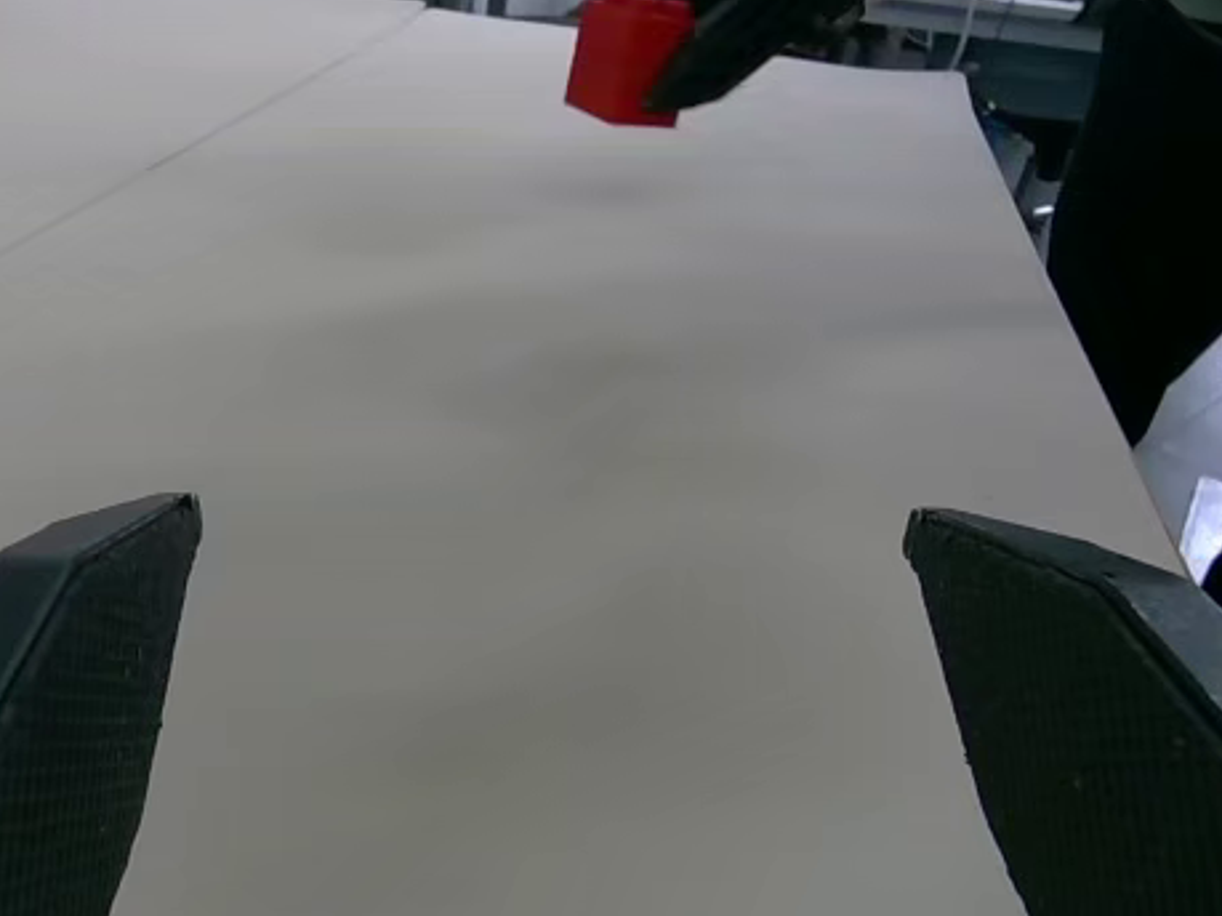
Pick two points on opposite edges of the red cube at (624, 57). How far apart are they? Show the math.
True span ≈ 3.3 cm
Edges: (576, 48), (667, 65)
Span in pixels = √((667 − 576)² + (65 − 48)²) = 93 px
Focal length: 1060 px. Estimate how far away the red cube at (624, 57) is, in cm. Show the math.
Distance = focal length × true span / span in pixels = 1060 × 3.3 / 93 = 37.6 cm
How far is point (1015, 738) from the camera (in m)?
0.083
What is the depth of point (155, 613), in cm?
9.1
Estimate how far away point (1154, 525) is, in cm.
31.5
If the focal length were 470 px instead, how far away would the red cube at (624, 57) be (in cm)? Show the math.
Distance = focal length × true span / span in pixels = 470 × 3.3 / 93 = 16.7 cm
